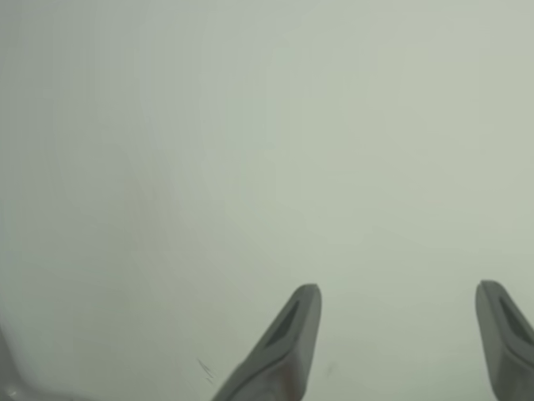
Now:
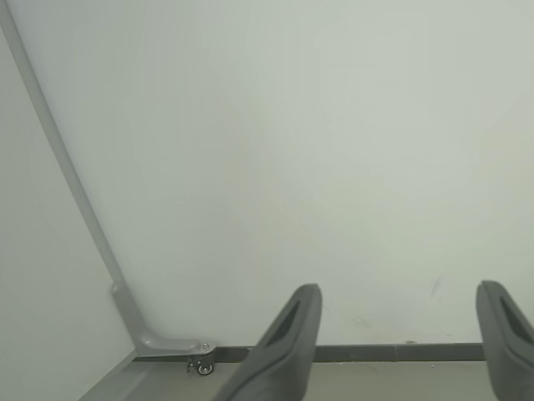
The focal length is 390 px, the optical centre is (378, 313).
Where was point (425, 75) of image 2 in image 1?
[331, 174]
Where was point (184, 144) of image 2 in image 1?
[76, 196]
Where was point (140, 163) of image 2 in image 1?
[26, 206]
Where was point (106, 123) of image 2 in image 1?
out of view
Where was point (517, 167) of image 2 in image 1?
[416, 274]
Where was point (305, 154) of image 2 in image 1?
[205, 227]
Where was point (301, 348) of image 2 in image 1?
on the gripper
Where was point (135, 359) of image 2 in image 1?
out of view
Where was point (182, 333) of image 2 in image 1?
[57, 386]
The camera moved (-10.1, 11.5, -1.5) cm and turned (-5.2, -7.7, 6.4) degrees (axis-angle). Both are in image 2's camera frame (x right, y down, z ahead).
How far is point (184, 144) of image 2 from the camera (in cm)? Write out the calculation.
In image 1: (76, 196)
Lens distortion: too large to triangulate
Depth ≈ 79.8 cm
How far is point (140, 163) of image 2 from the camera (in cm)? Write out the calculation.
In image 1: (26, 206)
Lens distortion: too large to triangulate
Depth ≈ 83.7 cm
